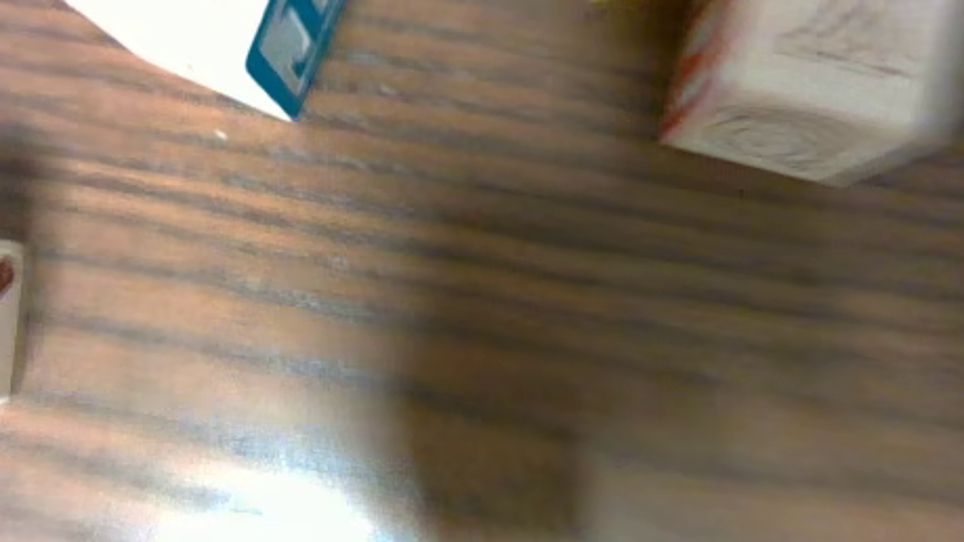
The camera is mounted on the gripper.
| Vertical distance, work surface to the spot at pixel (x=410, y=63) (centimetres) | 0.0 |
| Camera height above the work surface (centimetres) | 12.6 |
